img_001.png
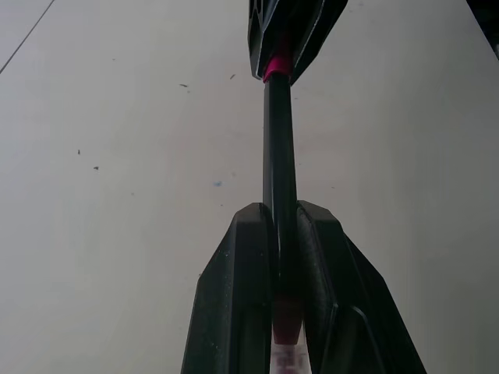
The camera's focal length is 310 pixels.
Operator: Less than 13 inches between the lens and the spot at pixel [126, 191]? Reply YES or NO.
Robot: YES
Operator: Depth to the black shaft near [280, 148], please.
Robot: 3.9 inches
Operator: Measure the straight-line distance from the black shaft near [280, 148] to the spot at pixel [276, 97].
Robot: 0.9 inches
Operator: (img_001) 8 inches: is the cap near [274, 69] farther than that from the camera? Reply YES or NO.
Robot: NO
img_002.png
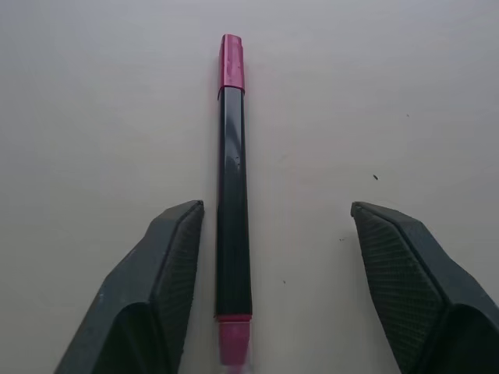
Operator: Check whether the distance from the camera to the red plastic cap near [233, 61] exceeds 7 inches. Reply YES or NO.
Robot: NO
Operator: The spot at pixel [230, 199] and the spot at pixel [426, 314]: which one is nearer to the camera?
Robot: The spot at pixel [426, 314]
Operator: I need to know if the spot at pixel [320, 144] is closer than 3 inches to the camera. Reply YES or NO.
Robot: NO
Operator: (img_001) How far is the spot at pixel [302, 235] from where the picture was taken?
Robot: 3.2 inches
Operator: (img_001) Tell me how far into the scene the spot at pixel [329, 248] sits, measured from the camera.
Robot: 2.7 inches
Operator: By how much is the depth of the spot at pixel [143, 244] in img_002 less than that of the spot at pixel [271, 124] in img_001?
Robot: 1.4 inches
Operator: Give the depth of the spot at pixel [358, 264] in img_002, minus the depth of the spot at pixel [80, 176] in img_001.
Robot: -2.9 inches
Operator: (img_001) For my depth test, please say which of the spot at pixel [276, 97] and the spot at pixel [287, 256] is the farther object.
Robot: The spot at pixel [276, 97]
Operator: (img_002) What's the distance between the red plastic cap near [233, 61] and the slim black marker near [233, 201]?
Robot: 2.4 inches
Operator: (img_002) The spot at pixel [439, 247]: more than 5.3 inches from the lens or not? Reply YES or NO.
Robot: NO
